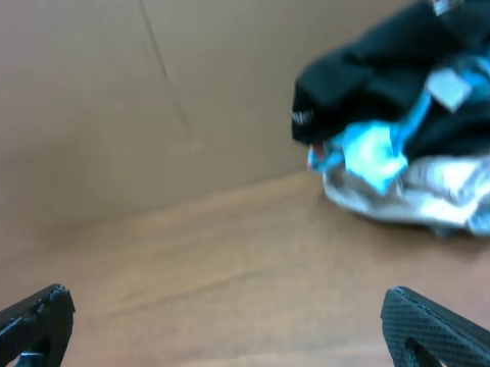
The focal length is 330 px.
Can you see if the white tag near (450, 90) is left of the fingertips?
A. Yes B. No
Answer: B
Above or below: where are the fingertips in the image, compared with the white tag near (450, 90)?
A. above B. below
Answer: B
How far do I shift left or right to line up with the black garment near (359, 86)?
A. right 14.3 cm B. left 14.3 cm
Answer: A
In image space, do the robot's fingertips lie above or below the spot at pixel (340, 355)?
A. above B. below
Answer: A
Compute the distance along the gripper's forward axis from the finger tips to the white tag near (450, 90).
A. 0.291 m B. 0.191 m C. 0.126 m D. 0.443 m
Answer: A
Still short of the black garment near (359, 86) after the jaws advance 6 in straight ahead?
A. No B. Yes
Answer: B
